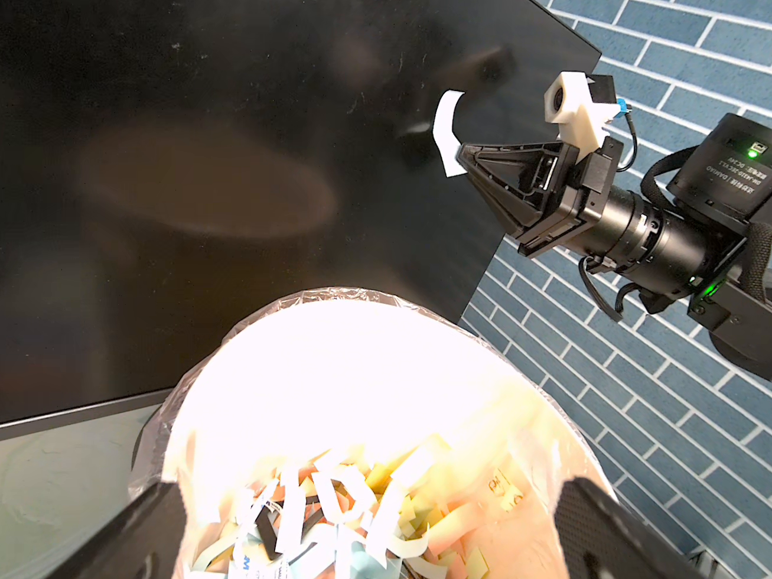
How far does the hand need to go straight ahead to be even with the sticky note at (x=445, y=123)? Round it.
Roughly 11 in

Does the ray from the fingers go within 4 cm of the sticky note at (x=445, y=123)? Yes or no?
No

